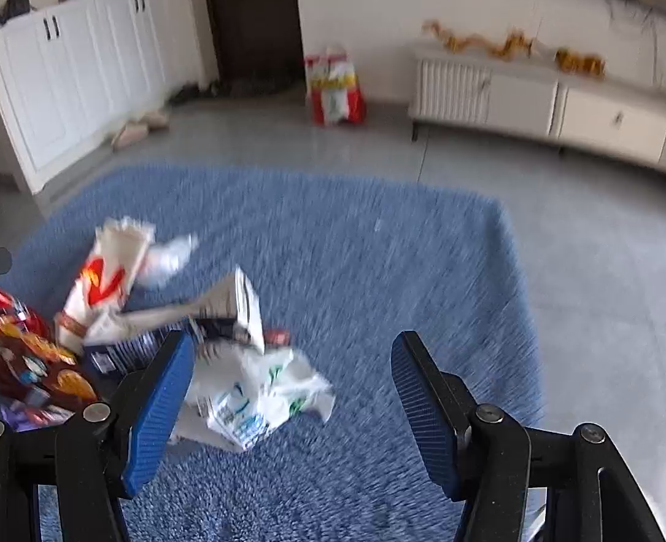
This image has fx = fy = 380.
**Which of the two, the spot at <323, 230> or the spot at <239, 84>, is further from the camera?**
the spot at <239, 84>

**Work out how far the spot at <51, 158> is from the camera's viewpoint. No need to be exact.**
1583 millimetres

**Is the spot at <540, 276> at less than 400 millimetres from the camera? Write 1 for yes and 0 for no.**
0

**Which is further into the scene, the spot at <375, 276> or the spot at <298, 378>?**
the spot at <375, 276>

